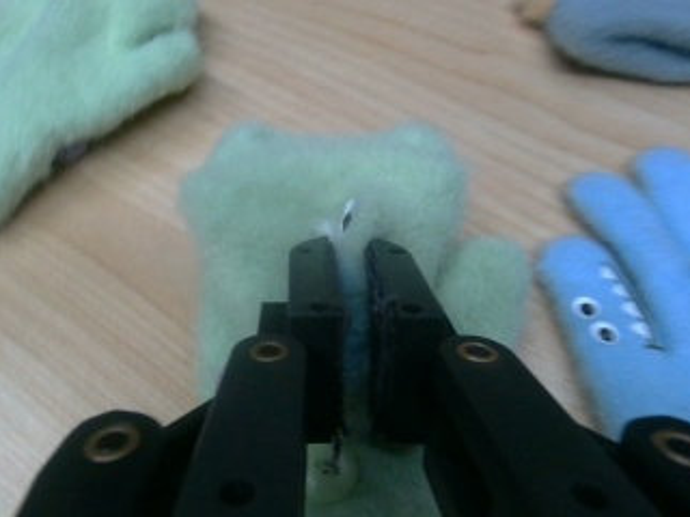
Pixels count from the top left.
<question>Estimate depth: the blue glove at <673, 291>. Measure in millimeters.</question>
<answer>119 mm</answer>
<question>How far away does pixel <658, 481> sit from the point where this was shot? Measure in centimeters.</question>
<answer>5.2 cm</answer>
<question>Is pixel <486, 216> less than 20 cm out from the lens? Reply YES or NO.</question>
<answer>YES</answer>
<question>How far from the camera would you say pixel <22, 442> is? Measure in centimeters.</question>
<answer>10.0 cm</answer>
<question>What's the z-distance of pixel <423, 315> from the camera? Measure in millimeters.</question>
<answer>70 mm</answer>
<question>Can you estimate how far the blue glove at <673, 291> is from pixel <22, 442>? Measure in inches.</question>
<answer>6.2 in</answer>
